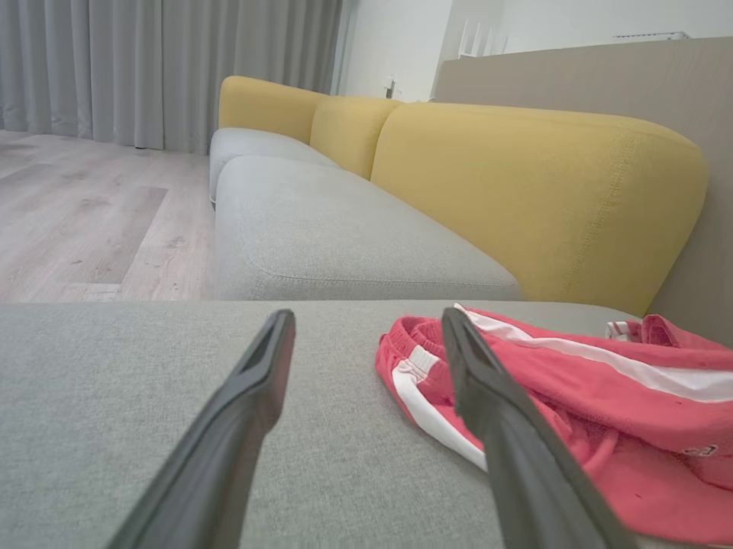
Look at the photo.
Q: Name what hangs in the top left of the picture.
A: grey curtains
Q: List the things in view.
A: sofa, red and white garment, curtains, wooden floor, wall, gripper fingers
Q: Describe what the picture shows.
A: A gripper is held over a grey sofa seat with a crumpled red and white garment on it, with yellow backrests, a light wooden floor and grey curtains beyond.
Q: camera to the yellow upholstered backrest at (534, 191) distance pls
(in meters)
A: About 0.794 m.
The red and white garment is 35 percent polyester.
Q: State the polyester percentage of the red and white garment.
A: 35 percent
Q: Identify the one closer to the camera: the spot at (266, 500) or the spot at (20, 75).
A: The spot at (266, 500).
